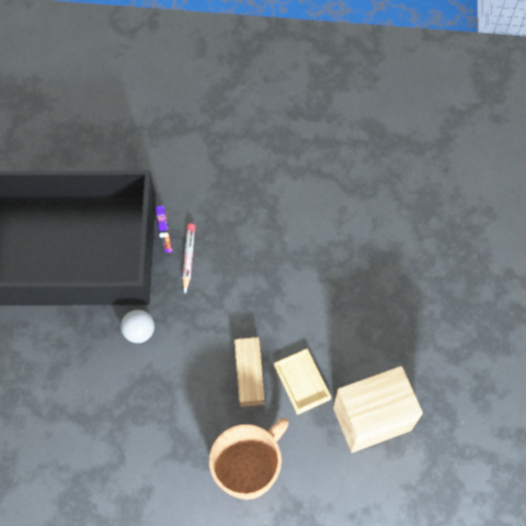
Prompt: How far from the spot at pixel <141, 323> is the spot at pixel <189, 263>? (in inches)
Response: 4

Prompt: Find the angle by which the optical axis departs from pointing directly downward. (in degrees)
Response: 24

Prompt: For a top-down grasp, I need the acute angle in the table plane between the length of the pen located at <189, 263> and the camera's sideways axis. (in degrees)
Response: 87

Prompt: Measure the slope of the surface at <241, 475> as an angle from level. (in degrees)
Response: 0

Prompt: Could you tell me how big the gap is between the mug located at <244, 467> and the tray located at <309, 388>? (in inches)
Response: 1

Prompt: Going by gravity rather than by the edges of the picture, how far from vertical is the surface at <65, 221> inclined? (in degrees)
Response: 90

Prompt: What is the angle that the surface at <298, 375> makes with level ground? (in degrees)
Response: 0

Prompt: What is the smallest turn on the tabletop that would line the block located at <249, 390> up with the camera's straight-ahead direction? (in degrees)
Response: 3

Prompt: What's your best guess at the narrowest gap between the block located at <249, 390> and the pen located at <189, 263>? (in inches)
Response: 4

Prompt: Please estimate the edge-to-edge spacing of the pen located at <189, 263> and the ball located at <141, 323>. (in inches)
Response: 2

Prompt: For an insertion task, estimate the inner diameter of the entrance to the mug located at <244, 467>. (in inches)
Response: 3

